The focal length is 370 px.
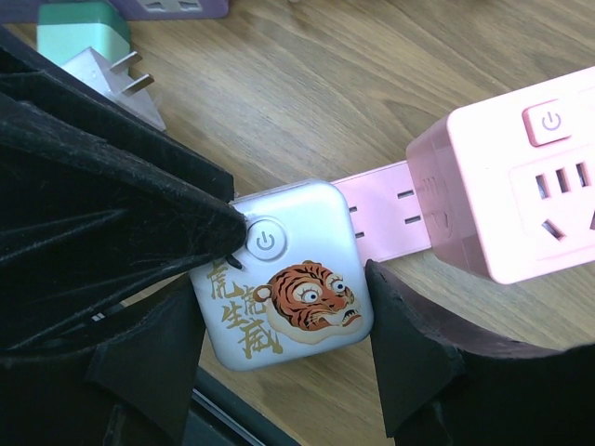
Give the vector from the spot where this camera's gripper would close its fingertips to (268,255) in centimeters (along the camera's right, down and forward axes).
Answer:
(-0.5, -1.0, -3.2)

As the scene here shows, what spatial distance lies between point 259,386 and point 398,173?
141mm

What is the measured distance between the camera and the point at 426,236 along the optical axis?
17.7 centimetres

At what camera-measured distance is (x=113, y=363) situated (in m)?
0.073

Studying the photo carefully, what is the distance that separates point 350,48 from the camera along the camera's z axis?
0.208 meters

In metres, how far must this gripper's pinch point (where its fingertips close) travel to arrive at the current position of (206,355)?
0.097

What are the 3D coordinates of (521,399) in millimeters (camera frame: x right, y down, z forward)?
(29, 23, 48)

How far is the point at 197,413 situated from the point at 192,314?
0.121 metres

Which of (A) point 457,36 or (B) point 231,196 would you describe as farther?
(A) point 457,36

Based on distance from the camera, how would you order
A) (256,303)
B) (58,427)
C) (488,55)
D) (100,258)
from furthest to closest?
(488,55)
(256,303)
(100,258)
(58,427)

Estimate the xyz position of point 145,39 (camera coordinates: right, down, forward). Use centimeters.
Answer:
(-9.2, -11.1, 21.7)

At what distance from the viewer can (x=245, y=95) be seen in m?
0.212

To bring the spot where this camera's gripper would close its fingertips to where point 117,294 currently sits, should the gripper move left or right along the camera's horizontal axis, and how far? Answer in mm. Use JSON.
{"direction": "left", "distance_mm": 42}

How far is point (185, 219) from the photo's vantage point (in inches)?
3.78

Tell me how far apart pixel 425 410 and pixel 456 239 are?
7.8cm

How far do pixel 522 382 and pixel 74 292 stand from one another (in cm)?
9.6

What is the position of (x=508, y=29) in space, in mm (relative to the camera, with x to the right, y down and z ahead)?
(116, -109, 201)

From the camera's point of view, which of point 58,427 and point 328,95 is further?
point 328,95

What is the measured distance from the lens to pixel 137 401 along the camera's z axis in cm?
8.3

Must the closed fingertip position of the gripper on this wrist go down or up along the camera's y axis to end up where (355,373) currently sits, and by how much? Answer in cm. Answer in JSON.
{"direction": "down", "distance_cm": 6.4}

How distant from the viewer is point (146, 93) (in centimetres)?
20.8

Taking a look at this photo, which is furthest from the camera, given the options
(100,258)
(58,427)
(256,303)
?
(256,303)

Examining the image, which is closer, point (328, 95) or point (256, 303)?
point (256, 303)

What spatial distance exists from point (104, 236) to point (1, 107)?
33 mm

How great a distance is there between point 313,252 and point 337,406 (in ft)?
0.424

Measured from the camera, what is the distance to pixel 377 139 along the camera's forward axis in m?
0.206

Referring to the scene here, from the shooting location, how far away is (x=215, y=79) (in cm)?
21.4
